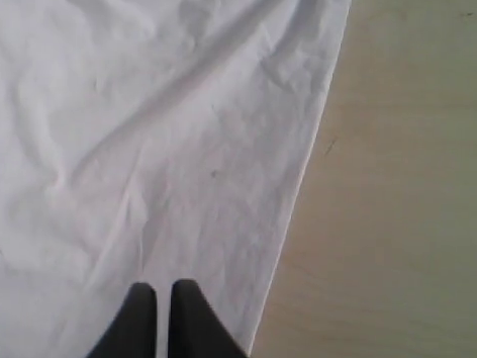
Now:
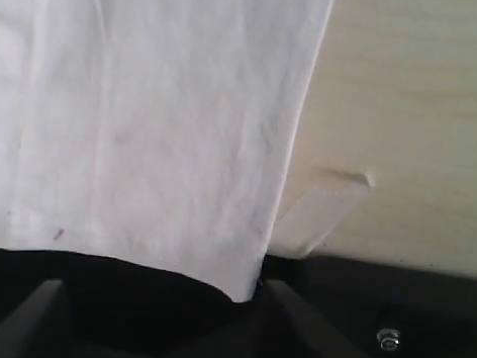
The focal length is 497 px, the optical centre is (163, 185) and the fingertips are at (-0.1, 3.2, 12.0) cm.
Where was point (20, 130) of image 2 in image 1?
[66, 319]
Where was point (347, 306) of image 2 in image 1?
out of view
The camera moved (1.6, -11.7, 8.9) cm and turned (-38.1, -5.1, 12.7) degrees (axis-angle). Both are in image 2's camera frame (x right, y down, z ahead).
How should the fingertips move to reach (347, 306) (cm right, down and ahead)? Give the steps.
In image 1: out of view, so can't triangulate
Depth by eye ≈ 20.7 cm
Right of the camera = (x - centre x) * depth / focal length = (347 - 163) * 20.7 / 497 = 7.7 cm
Down from the camera = (y - centre y) * depth / focal length = (306 - 185) * 20.7 / 497 = 5.0 cm
Offset = (right, down, depth) - fingertips = (7.7, 5.0, 20.7) - (-0.1, 3.2, 12.0) = (7.8, 1.8, 8.7) cm
Would closing now pinch that exact spot? no
